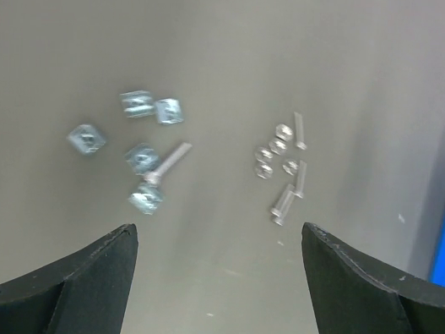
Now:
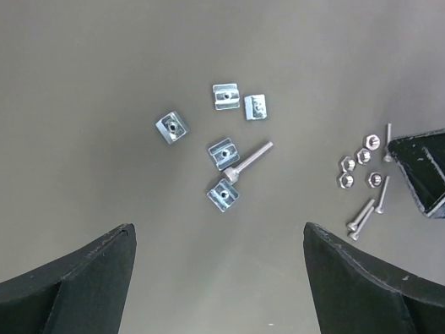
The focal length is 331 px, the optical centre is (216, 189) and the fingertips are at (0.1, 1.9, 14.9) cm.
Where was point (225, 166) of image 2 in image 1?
[143, 170]
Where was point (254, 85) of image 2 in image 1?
[165, 91]
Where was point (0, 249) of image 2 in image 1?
out of view
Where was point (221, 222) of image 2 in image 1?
[148, 224]
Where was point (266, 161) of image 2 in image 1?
[186, 161]
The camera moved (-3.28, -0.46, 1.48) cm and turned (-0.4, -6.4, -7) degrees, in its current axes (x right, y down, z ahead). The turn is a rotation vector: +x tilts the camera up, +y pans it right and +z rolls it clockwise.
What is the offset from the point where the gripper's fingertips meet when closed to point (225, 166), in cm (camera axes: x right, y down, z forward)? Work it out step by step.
In image 1: (143, 170)
Lens distortion: small
Corrected for the turn = (143, 170) rotated by (0.4, 6.4, 7) degrees = (184, 162)
Shift in x = 184 - 225 = -41 px
Pixels from centre = 184 - 216 = -32 px
Depth = (focal length * move right - pixels from centre * move ahead) / shift = (331 * (-3.28) - (-32) * 1.48) / (-41) = (-1085.68 - (-47.36)) / (-41) = -1038.32 / (-41) = 25.3 cm
Right of the camera = (x - centre x) * depth / focal length = (225 - 216) * 25.3 / 331 = 0.7 cm
Down from the camera = (y - centre y) * depth / focal length = (166 - 189) * 25.3 / 331 = -1.8 cm
From the fingertips = (right, down, depth) - fingertips = (0.7, -1.8, 25.3) - (0.1, 1.9, 14.9) = (0.6, -3.7, 10.4) cm
Between the fingers? no
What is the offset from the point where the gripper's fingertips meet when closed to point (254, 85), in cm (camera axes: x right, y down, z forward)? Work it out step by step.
In image 1: (165, 91)
Lens distortion: small
Corrected for the turn = (165, 91) rotated by (0.4, 6.4, 7) degrees = (215, 86)
Shift in x = 215 - 254 = -39 px
Pixels from centre = 215 - 216 = -1 px
Depth = (focal length * move right - pixels from centre * move ahead) / shift = (331 * (-3.28) - (-1) * 1.48) / (-39) = (-1085.68 - (-1.48)) / (-39) = -1084.2 / (-39) = 27.8 cm
Right of the camera = (x - centre x) * depth / focal length = (254 - 216) * 27.8 / 331 = 3.2 cm
Down from the camera = (y - centre y) * depth / focal length = (85 - 189) * 27.8 / 331 = -8.7 cm
From the fingertips = (right, down, depth) - fingertips = (3.2, -8.7, 27.8) - (0.1, 1.9, 14.9) = (3.1, -10.6, 12.9) cm
Between the fingers? no
